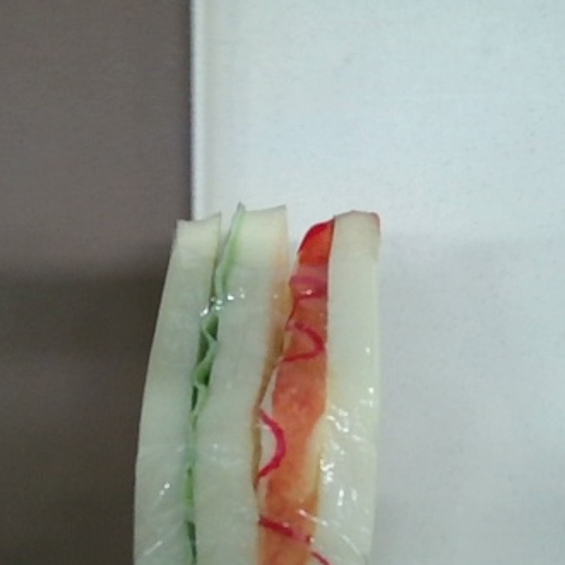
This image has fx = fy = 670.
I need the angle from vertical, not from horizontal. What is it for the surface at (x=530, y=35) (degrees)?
89
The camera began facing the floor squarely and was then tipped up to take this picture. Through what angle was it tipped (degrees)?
6
